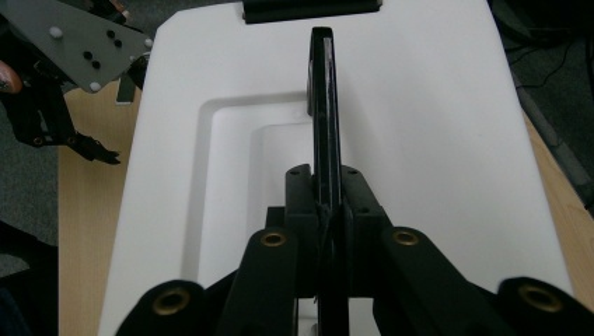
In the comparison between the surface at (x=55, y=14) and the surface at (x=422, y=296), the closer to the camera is the surface at (x=422, y=296).
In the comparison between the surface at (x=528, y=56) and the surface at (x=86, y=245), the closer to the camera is the surface at (x=86, y=245).
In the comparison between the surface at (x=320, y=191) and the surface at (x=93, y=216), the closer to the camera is the surface at (x=320, y=191).
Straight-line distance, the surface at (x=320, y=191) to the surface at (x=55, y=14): 21 cm.
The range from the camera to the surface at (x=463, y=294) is 5 cm.
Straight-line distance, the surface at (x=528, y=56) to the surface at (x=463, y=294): 180 cm.
